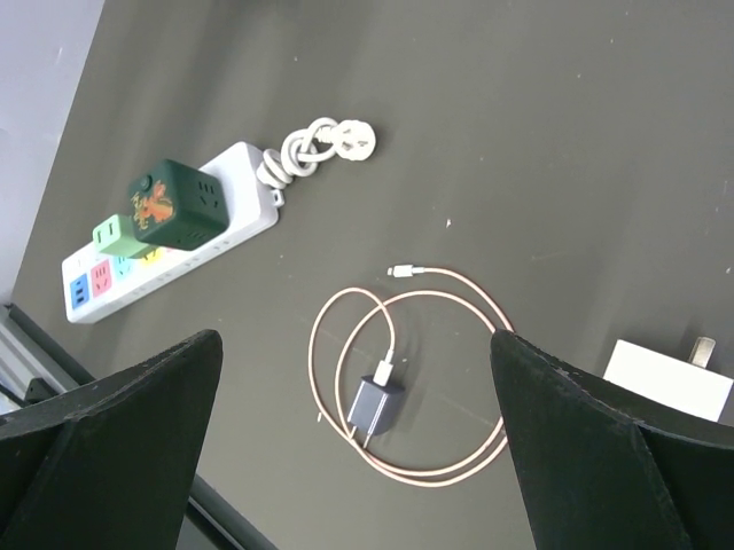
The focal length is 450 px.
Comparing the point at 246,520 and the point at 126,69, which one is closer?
the point at 246,520

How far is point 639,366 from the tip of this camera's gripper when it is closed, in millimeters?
176

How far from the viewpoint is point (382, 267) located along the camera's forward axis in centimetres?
35.3

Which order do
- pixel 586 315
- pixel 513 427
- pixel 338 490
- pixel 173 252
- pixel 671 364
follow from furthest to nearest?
pixel 173 252 → pixel 338 490 → pixel 586 315 → pixel 671 364 → pixel 513 427

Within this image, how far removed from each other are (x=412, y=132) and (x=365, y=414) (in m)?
0.22

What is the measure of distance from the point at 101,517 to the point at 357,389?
0.28 meters

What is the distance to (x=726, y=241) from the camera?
249 millimetres

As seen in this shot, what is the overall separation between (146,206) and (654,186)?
366mm

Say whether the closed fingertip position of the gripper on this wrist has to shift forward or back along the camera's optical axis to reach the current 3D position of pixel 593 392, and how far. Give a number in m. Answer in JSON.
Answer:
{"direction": "back", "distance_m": 0.056}

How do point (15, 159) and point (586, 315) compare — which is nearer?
point (586, 315)

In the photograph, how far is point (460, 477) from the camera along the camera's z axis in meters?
0.30

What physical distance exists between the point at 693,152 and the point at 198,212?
0.35m

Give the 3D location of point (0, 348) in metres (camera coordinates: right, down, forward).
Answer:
(-0.517, 0.099, 0.627)

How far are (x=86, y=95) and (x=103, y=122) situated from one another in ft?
0.23

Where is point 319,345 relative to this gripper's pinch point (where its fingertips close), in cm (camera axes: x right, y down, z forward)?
(-3.6, 3.5, 22.4)

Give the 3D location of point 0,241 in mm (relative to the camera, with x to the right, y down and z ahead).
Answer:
(-548, -56, 664)

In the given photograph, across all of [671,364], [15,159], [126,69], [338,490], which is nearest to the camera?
[671,364]

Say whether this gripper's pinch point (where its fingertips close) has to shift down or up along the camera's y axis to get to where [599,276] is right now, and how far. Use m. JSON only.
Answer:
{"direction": "up", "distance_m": 0.021}

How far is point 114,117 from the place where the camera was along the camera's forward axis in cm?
56.1

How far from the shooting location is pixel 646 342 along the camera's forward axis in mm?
262

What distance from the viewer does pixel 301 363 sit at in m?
0.38

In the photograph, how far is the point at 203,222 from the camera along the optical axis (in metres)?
0.38

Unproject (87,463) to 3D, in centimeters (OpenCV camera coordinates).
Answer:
(-4.8, 3.2, 7.6)

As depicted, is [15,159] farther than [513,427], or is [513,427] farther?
[15,159]

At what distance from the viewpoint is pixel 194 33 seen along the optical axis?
50.0 cm

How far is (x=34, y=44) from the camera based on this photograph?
0.61m

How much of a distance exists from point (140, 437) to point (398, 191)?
0.29m
